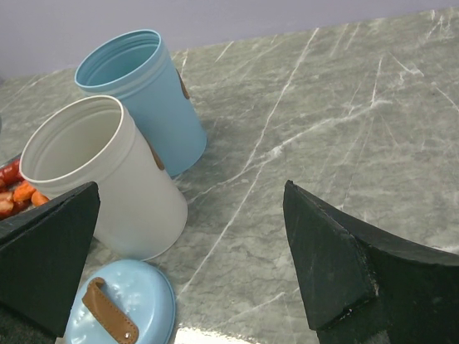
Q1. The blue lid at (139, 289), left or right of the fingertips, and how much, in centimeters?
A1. 5.2 cm to the left or so.

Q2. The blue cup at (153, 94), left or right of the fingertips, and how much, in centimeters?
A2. 4.7 cm to the left or so.

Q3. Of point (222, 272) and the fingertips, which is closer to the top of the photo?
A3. The fingertips are nearer the top of the photo than point (222, 272).

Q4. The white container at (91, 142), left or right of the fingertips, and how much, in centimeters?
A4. 11.3 cm to the left or so.

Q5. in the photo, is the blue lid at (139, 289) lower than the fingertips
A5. Yes.

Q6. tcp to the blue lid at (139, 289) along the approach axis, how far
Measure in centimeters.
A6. Close to 1.4 cm.

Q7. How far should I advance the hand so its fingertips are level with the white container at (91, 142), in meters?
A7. 0.149 m forward.

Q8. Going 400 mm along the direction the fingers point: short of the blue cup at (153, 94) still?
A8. no

